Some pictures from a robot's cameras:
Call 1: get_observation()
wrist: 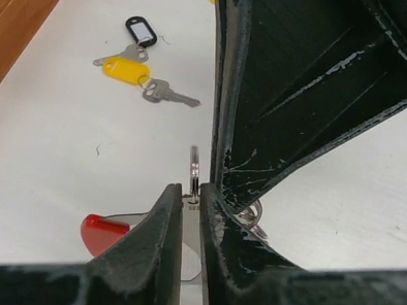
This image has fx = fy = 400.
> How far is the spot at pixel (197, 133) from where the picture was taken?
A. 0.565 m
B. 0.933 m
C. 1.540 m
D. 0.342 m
D
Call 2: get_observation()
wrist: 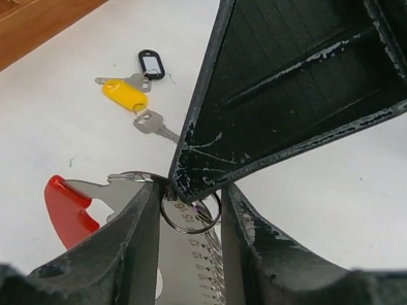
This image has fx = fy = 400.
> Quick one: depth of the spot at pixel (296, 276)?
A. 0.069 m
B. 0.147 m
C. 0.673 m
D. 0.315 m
A
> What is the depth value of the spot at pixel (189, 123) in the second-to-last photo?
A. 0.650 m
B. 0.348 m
B
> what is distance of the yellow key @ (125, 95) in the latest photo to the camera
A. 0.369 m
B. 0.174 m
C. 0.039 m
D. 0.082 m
A
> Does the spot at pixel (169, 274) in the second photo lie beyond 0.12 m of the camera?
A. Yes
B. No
A
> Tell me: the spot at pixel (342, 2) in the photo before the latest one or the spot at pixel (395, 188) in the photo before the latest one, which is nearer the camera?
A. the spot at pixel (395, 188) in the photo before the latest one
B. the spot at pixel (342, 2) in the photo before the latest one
B
